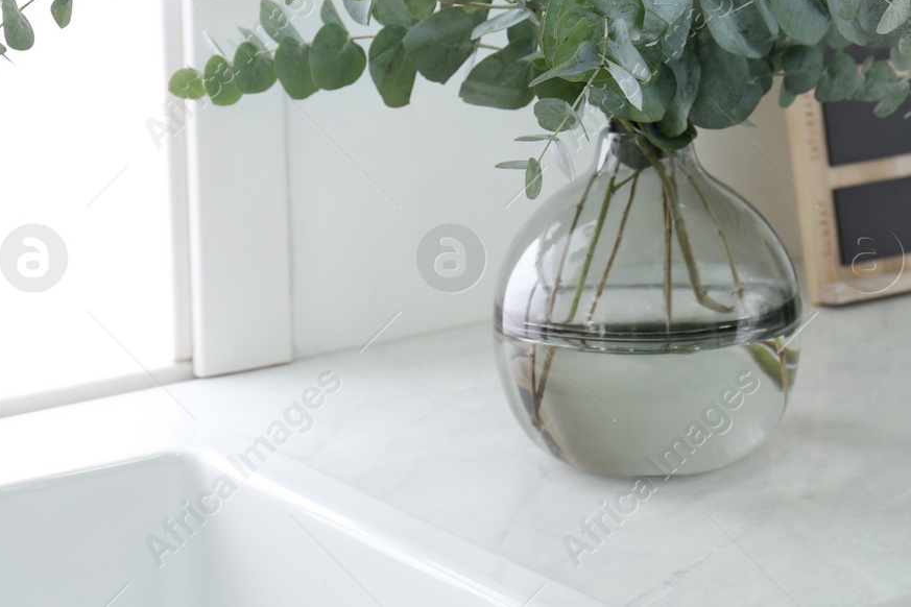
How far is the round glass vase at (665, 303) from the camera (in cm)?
199.4
